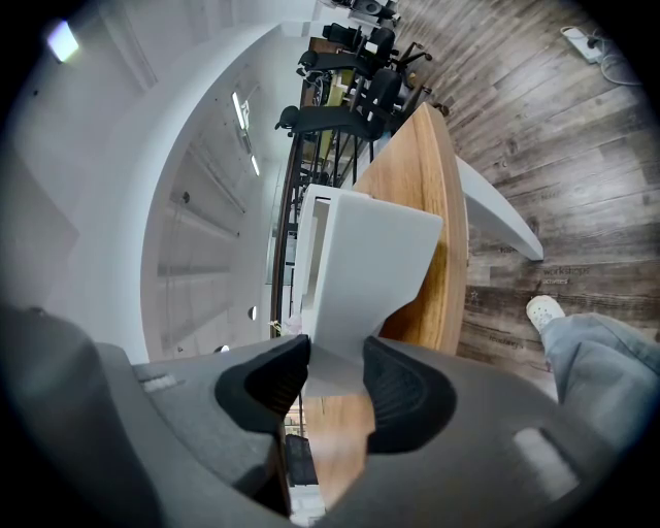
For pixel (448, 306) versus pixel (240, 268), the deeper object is pixel (240, 268).
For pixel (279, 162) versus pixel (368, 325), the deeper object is pixel (279, 162).
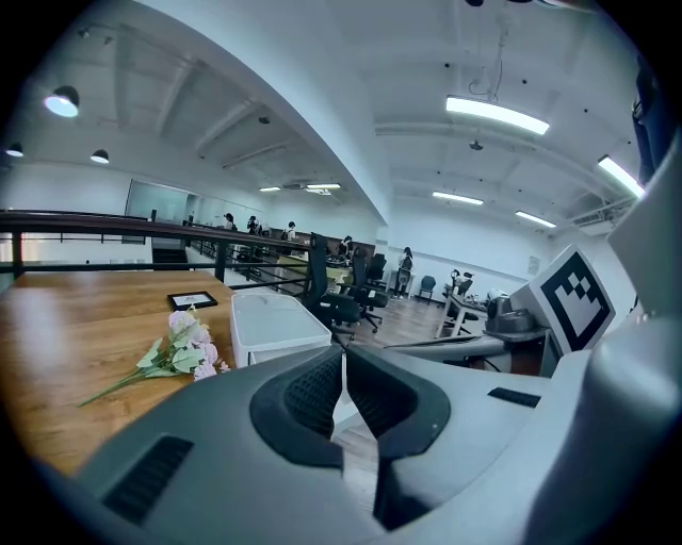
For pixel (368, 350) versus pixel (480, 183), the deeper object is pixel (480, 183).
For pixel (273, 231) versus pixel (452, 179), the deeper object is pixel (273, 231).
